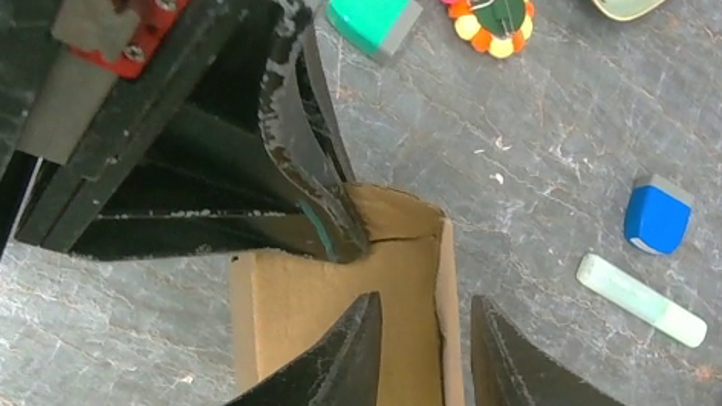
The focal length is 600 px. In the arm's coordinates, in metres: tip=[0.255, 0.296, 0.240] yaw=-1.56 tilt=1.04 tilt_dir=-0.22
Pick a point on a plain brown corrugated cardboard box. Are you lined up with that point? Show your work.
Plain brown corrugated cardboard box: pixel (288, 299)
Spot straight below the gripper: (292, 308)
Gap right in the image: about -0.028 m
Gap up in the image: about 0.003 m
Image right, in the arm's axes = (cos(yaw), sin(yaw)) = (cos(-1.56), sin(-1.56)) = (0.011, -1.000)
Image up, in the arm's axes = (-sin(yaw), cos(yaw)) = (1.000, 0.011)
Move = gap right * image right + gap up * image up = -0.028 * (0.011, -1.000) + 0.003 * (1.000, 0.011) = (0.003, 0.028) m
Target = tip + move = (0.255, 0.296) + (0.003, 0.028) = (0.258, 0.324) m
Distance to move = sqrt(0.003^2 + 0.028^2) = 0.028 m
Lined up (within 0.02 m)? 0.028 >= 0.02, so no
